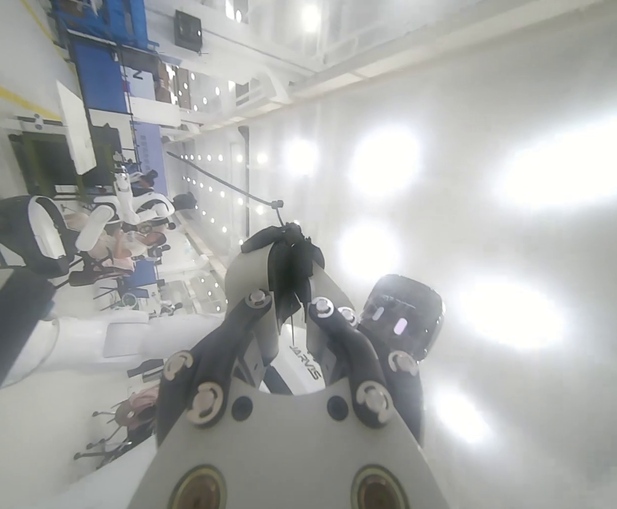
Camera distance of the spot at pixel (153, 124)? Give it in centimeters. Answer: 633.0 cm
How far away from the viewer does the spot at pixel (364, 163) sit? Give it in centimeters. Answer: 598.3 cm
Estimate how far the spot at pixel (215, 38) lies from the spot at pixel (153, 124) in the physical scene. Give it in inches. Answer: 116.7 in
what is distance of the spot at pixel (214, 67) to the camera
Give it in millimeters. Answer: 5813 mm
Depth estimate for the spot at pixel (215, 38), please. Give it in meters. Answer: 5.389 m
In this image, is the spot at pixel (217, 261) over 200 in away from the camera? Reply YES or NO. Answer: YES
